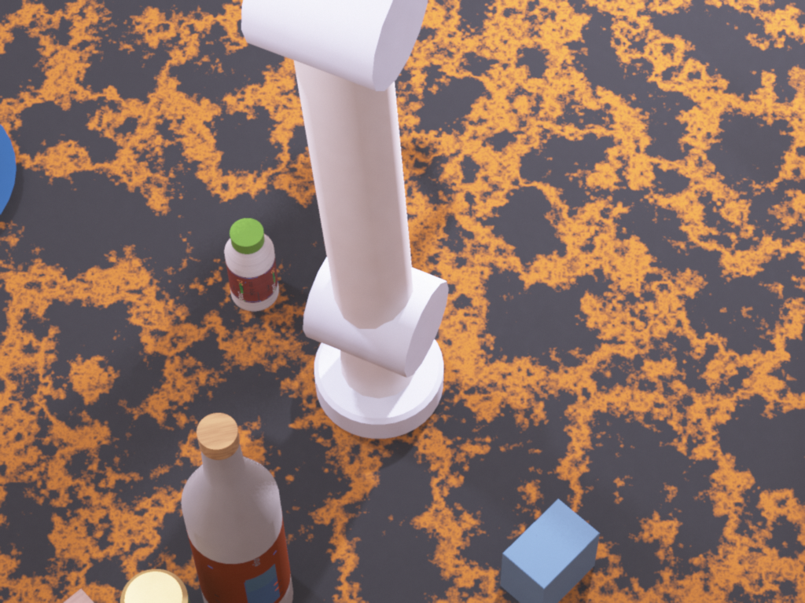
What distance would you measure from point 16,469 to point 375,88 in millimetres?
650

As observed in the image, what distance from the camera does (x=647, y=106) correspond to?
6.657ft

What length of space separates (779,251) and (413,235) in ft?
1.121

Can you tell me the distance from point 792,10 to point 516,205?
0.367 meters

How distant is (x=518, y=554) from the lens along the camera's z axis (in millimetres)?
1713

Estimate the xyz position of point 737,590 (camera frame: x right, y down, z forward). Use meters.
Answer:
(0.285, 0.246, 1.766)

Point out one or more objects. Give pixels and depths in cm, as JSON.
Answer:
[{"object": "block", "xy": [549, 557], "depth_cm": 171.1}]

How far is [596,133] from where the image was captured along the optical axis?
2013 mm

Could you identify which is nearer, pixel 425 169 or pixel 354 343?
pixel 354 343

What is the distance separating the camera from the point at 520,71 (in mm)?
2053

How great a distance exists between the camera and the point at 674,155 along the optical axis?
78.68 inches

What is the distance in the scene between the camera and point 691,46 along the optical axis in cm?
206.6

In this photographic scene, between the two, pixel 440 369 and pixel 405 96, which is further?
pixel 405 96

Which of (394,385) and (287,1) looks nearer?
(287,1)

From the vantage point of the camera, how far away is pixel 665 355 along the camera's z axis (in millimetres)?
1885

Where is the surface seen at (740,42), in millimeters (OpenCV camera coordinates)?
(337, -258, 2069)

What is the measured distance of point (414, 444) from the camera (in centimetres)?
184.1

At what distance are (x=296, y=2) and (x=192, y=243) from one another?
2.152 feet
